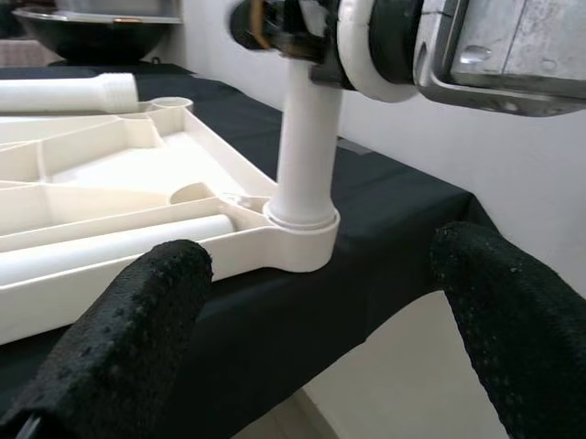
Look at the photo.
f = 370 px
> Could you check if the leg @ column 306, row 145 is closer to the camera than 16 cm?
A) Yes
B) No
B
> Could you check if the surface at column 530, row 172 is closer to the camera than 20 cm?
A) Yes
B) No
B
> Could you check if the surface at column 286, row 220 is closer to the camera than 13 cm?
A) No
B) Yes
A
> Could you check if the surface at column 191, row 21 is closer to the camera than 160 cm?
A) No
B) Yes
B
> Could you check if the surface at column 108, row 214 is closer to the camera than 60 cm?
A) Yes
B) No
A
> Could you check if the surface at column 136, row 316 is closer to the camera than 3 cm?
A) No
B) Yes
A
